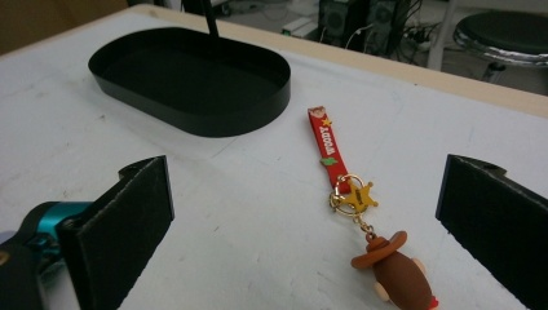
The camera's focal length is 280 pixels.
How far into the scene is pixel (x=238, y=274), counting from the camera in cm? Just the number. Answer: 19.3
Does pixel (x=269, y=106) appear closer to the camera than pixel (x=306, y=190) in this picture? Yes or no? Answer: no
Farther one, pixel (x=221, y=211) or pixel (x=244, y=128)? Answer: pixel (x=244, y=128)
Find the distance between the keychain at (x=354, y=198) and the camera. (in cm) Just the number. Answer: 22.0
In terms of depth, which comes first from the camera: pixel (x=133, y=247) or pixel (x=396, y=41)? Answer: pixel (x=133, y=247)
